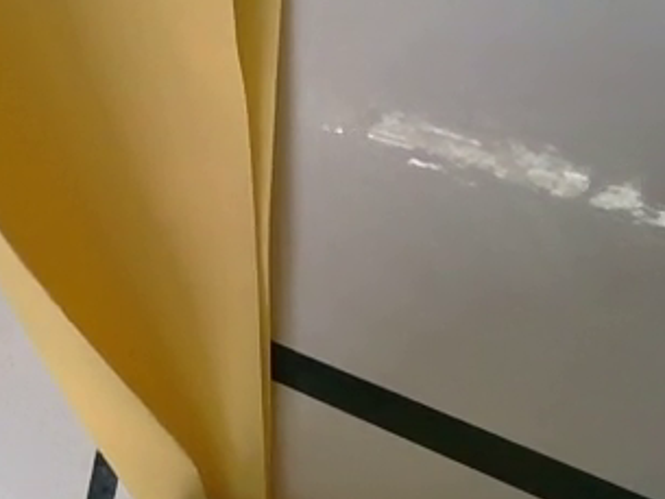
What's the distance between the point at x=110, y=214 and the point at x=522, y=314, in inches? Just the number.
1.7
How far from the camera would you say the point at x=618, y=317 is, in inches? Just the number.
3.0
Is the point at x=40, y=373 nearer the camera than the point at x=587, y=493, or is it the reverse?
point at x=587, y=493
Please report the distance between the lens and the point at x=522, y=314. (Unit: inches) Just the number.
3.2
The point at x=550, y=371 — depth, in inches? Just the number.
3.2
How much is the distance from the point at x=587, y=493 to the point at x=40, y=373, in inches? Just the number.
2.5
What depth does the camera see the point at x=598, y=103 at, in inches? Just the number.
3.0
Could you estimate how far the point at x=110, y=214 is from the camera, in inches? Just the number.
3.5
